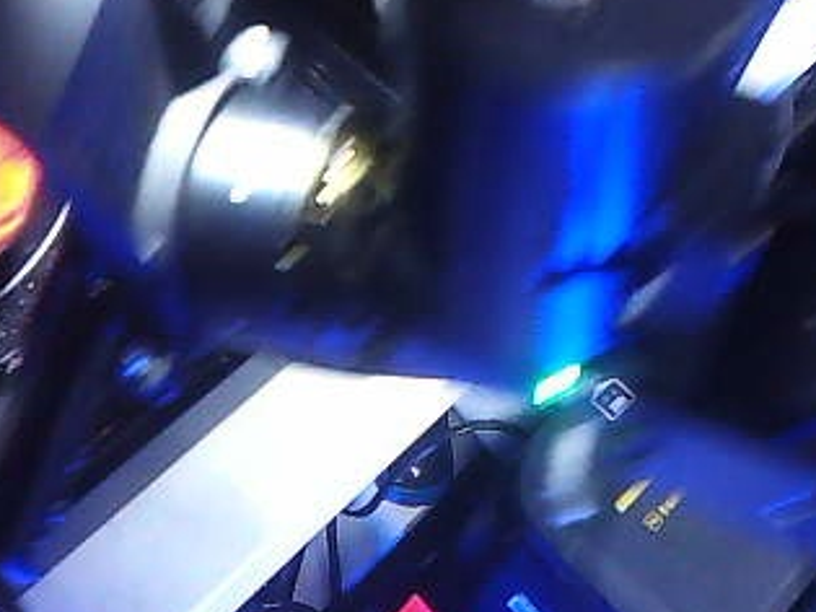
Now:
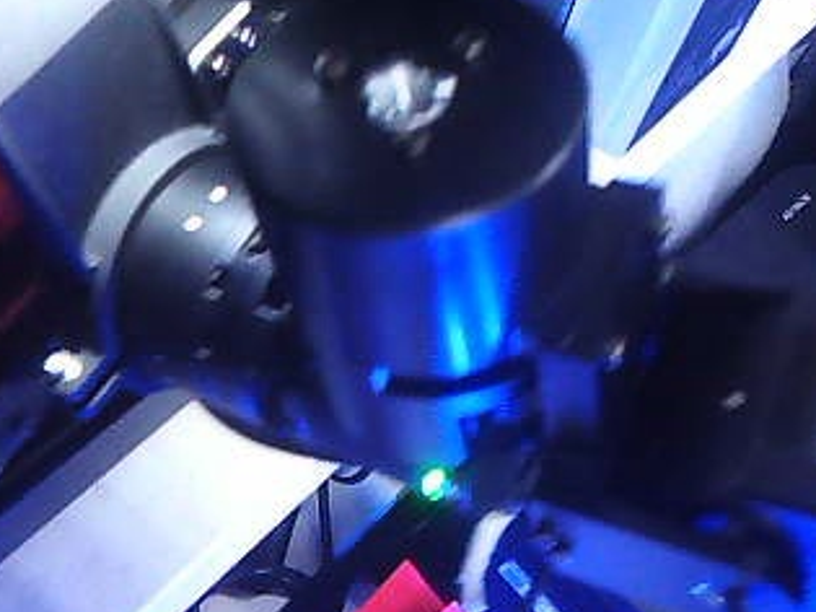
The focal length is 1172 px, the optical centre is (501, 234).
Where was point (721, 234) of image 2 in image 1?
hidden
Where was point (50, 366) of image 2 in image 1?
moved
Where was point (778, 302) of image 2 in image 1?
moved
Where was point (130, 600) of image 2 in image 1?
out of view
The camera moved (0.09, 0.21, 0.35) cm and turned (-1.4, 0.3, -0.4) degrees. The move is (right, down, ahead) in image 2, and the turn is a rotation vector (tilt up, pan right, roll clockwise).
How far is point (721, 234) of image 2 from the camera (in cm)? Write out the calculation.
Match in image 1: hidden, so can't triangulate
Estimated depth ≈ 74.6 cm
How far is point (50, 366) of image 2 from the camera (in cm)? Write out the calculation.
Match in image 1: it moved, so can't triangulate
Estimated depth ≈ 26.7 cm
